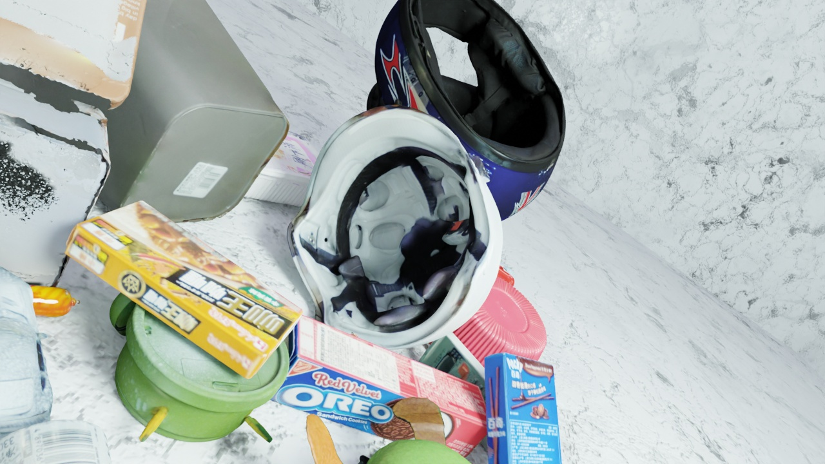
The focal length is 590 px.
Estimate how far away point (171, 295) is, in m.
0.413
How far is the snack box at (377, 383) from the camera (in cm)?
53.1
